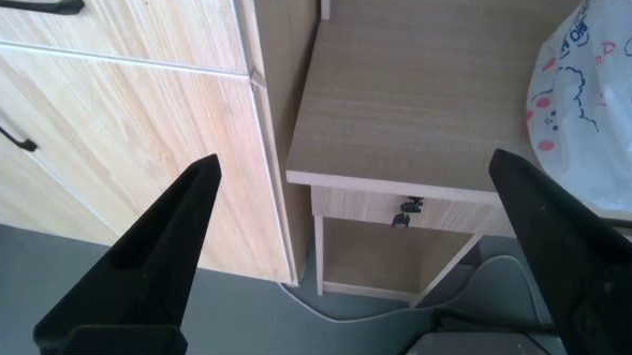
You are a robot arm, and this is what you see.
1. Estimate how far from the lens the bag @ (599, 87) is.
Approximately 391 mm.
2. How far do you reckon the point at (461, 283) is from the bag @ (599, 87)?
Approximately 816 mm.
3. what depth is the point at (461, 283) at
Approximately 1077 mm.
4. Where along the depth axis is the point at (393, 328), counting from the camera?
Approximately 1016 mm.
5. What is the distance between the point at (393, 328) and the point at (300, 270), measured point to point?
Approximately 314 mm.
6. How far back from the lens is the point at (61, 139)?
Approximately 574 mm.
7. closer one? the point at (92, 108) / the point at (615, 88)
The point at (615, 88).
